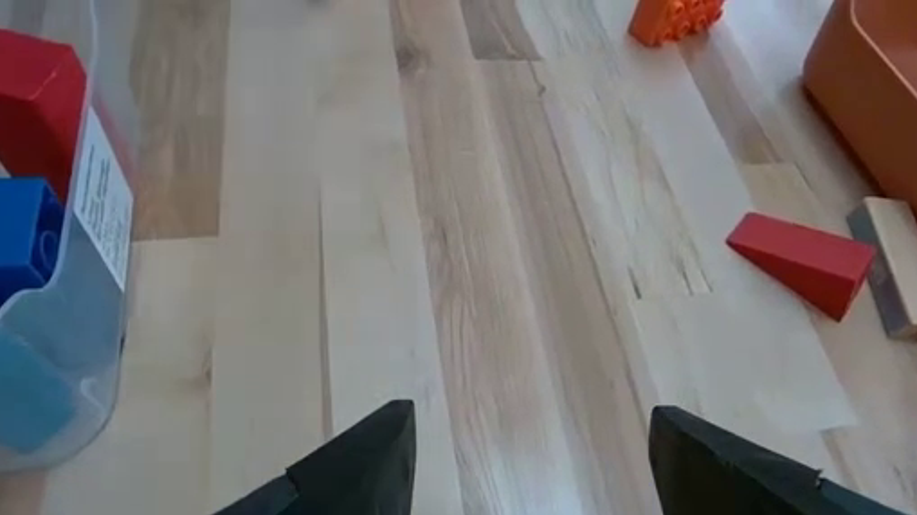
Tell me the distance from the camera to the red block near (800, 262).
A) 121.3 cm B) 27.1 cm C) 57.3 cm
B)
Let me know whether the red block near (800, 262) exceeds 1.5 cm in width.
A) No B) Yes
B)
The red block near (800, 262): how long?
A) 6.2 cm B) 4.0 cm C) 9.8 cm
A)
